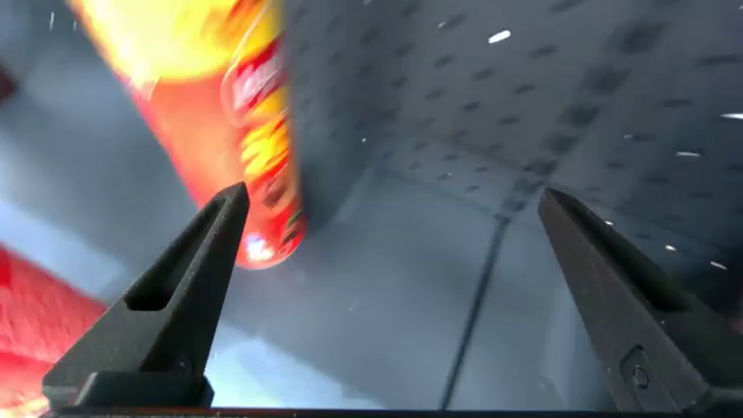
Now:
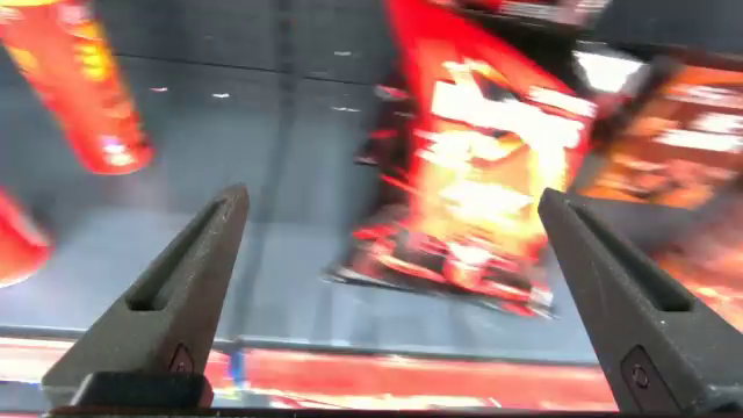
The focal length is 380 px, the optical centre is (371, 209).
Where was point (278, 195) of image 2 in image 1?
[465, 366]
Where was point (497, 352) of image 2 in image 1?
out of view
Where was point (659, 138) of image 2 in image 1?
out of view
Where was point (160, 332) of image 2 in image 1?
on the gripper
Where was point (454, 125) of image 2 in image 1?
out of view
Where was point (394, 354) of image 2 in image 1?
out of view
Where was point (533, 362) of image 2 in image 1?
out of view
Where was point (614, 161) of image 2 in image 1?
out of view
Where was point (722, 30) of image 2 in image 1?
out of view
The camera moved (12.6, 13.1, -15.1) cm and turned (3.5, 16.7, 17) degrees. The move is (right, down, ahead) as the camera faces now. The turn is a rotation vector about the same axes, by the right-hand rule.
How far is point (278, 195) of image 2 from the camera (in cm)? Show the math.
In image 1: (465, 366)
Lens distortion: small
Without the rotation = (465, 366) rotated by (-3.5, -16.7, -17) degrees = (399, 368)
Disparity in y = 368 − 195 = 173 px
Pixels from centre = 368 − 209 = 159 px
Depth = (focal length × move down − pixels from centre × move ahead) ÷ disparity = (380 × 13.1 − 159 × (-15.1)) ÷ 173 = (4978 − (-2400.9)) ÷ 173 = 7378.9 ÷ 173 = 42.7 cm
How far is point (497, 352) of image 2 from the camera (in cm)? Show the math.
In image 1: out of view, so can't triangulate
Depth ≈ 34.9 cm
